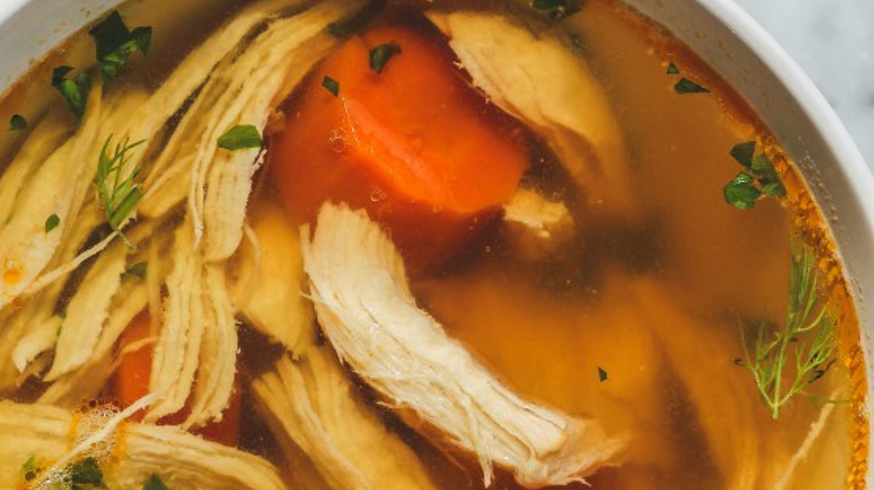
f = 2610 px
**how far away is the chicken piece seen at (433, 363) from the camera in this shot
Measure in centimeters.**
34.4 cm

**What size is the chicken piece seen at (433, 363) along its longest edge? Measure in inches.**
1.9 in

